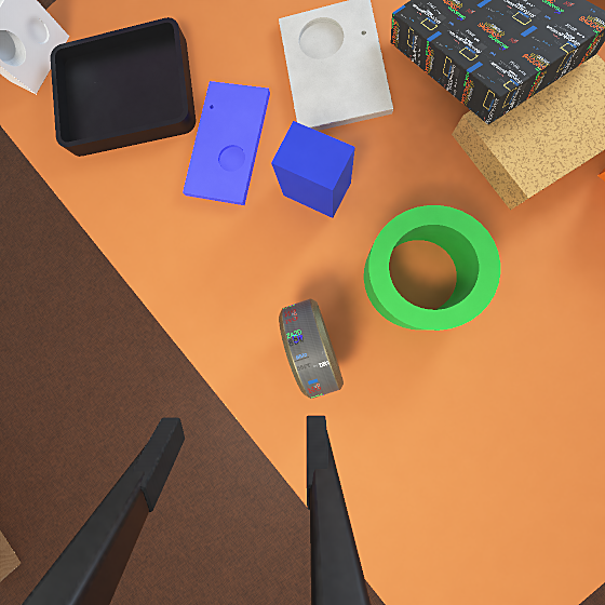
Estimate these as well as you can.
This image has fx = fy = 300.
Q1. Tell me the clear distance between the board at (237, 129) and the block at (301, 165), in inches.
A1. 1.6

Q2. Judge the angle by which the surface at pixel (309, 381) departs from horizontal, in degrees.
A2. 35

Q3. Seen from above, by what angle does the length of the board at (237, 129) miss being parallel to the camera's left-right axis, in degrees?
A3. 78

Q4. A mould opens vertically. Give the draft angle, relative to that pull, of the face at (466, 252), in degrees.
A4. 0

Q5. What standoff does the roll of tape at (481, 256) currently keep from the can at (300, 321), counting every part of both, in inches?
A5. 2.0

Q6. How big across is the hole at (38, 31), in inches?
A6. 0.9

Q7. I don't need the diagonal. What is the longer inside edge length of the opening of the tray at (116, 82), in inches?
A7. 5.8

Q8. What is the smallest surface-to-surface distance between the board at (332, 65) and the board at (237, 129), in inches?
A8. 1.0

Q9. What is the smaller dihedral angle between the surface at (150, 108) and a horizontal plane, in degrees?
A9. 0

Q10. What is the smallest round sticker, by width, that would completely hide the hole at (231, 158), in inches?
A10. 1.2

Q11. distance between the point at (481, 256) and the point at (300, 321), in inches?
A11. 6.6

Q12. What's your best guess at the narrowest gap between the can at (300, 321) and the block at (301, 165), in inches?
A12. 3.7

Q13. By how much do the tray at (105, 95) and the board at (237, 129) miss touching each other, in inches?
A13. 0.4

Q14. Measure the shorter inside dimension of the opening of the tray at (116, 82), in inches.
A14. 4.7

